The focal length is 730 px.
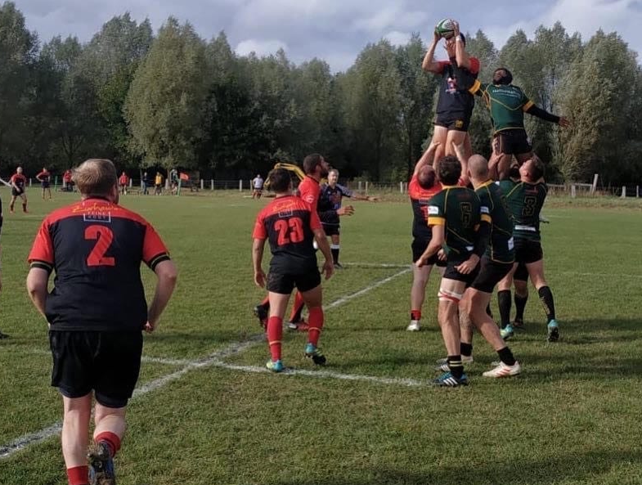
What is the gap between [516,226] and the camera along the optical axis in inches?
359

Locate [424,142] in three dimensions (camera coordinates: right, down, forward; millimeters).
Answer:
(9982, -9589, 69467)

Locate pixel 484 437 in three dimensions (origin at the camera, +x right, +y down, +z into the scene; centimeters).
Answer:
(126, 149, 558)

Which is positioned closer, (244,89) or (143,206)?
(143,206)

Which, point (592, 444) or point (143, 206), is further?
point (143, 206)

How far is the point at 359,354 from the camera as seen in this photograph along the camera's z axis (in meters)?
8.15

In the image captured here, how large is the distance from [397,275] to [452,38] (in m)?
5.95

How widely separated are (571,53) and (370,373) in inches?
2679

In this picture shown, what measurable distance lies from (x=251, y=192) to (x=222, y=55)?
1966cm

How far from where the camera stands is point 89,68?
7834cm

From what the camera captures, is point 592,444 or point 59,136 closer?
point 592,444

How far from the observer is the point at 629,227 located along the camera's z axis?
28.9 meters

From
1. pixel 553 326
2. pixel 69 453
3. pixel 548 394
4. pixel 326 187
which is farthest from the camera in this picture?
pixel 326 187

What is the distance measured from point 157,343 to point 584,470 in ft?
16.9

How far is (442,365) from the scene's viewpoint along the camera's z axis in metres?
7.65

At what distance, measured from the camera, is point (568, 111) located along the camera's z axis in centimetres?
6001

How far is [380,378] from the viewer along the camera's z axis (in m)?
7.21

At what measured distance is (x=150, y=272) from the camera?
1408 centimetres

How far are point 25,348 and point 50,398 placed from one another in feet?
6.92

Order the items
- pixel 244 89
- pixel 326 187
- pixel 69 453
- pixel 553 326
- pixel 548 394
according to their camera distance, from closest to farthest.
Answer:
pixel 69 453 → pixel 548 394 → pixel 553 326 → pixel 326 187 → pixel 244 89

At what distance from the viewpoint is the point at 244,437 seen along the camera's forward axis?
5579 mm

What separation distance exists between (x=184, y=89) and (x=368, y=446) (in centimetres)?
6440

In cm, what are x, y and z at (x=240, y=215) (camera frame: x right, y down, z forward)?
(-355, -121, 3242)
